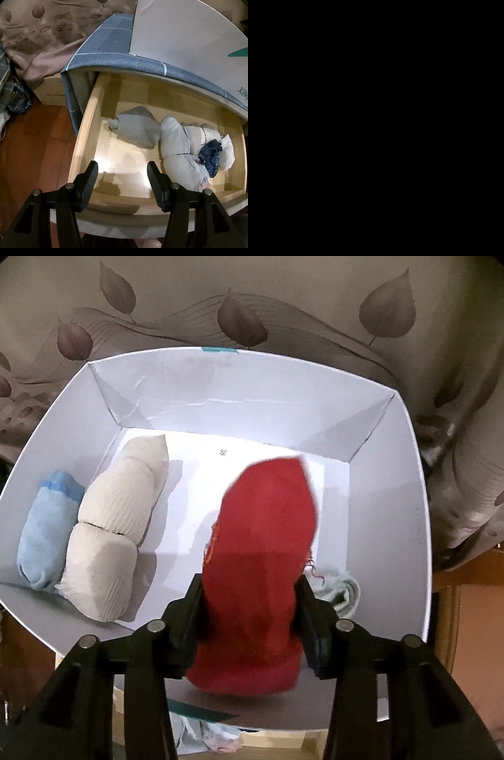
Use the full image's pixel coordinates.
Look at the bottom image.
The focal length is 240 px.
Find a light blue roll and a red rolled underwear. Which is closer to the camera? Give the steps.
Light blue roll: at (49, 528), depth ≈ 14.9 cm
Red rolled underwear: at (266, 536), depth ≈ 10.1 cm
Compare the depths: 10.1 < 14.9
Closer: red rolled underwear
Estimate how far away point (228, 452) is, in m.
0.240
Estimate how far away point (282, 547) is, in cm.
10.1
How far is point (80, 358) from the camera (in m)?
0.232
